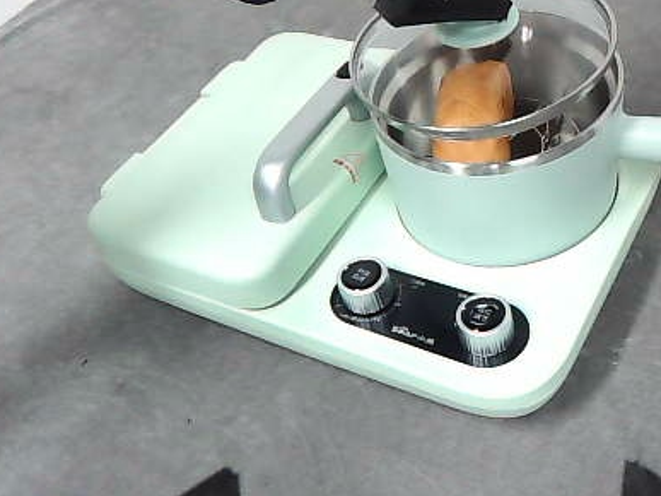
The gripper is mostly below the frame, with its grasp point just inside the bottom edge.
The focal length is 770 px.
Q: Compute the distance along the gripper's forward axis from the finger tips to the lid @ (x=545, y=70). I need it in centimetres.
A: 39.5
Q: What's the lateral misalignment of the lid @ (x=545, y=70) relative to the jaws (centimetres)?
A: right 7.2
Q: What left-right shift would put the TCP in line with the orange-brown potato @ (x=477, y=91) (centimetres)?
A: right 2.9
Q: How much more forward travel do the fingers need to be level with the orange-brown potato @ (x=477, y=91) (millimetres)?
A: 383
